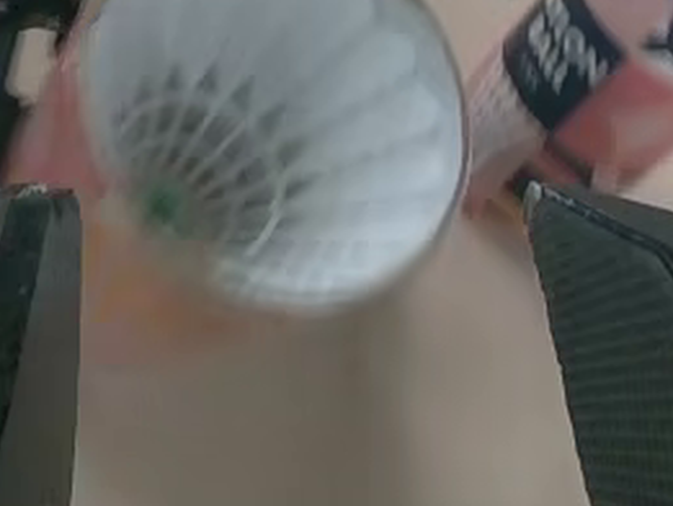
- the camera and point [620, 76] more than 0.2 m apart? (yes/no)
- yes
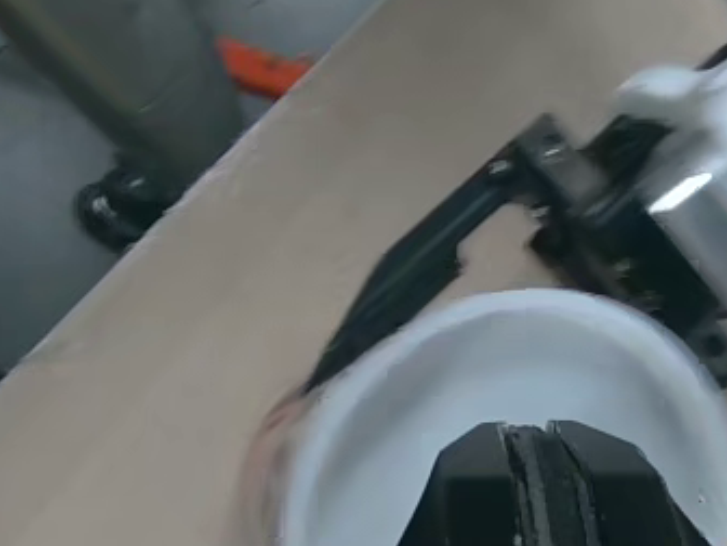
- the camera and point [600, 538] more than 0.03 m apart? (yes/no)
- yes
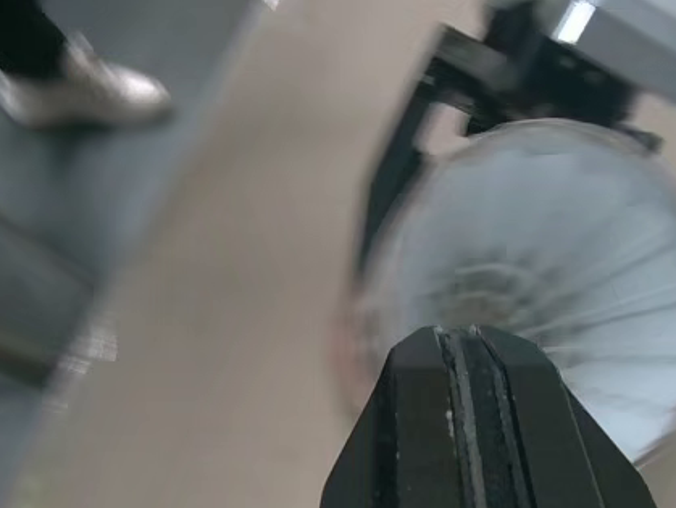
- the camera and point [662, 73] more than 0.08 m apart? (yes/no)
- yes
